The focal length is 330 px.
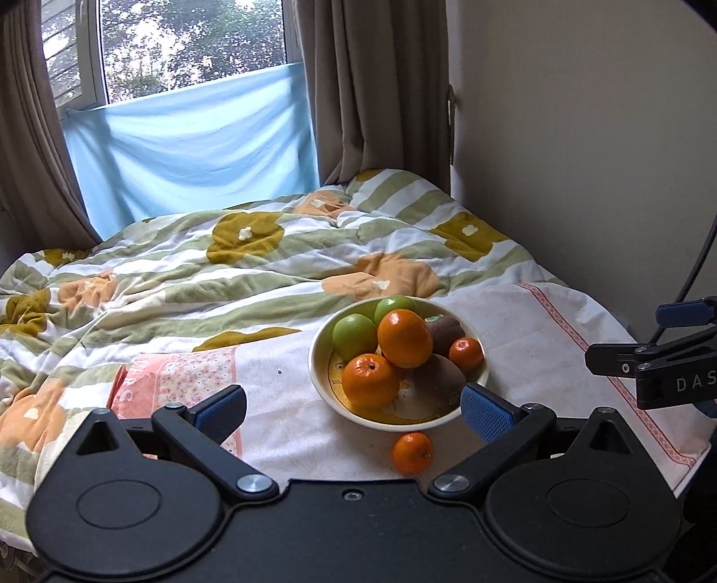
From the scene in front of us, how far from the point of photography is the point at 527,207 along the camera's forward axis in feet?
3.438

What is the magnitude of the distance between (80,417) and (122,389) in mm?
367

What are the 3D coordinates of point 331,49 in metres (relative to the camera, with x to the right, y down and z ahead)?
(-0.081, -0.973, 0.958)

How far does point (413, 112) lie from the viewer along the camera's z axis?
1246 mm

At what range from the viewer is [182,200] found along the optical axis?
135.4cm

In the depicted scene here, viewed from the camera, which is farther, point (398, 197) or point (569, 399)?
point (398, 197)

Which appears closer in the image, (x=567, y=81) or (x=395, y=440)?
(x=395, y=440)

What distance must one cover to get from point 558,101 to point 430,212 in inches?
23.64

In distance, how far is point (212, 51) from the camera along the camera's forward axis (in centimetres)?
103.3

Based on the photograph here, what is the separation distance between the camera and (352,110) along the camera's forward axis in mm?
1101

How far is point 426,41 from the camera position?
41.72 inches

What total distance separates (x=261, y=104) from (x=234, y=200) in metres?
0.468

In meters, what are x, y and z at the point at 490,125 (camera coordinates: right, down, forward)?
(0.536, -0.728, 1.083)

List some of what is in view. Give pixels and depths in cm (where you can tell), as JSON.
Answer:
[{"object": "bowl", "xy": [334, 384]}, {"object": "towel", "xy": [336, 452], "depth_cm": 30.9}]

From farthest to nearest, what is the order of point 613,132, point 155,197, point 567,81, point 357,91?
point 155,197 → point 357,91 → point 567,81 → point 613,132

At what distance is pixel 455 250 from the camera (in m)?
0.933

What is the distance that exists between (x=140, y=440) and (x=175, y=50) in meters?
1.640

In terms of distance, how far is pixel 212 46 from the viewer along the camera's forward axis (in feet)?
3.338
